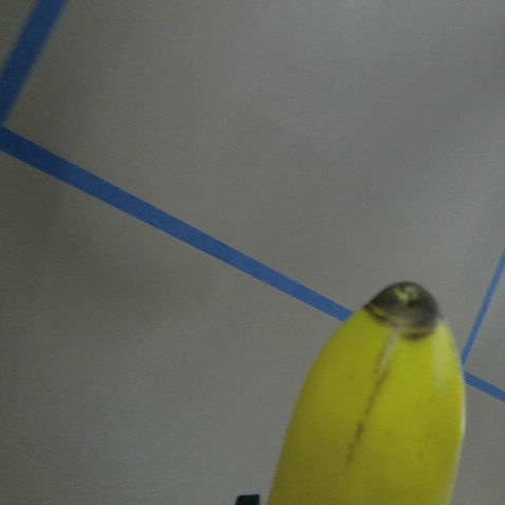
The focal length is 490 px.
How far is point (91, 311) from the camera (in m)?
0.259
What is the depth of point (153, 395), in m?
0.288
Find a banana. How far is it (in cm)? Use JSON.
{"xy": [376, 430], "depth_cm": 13.2}
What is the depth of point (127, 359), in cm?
27.5
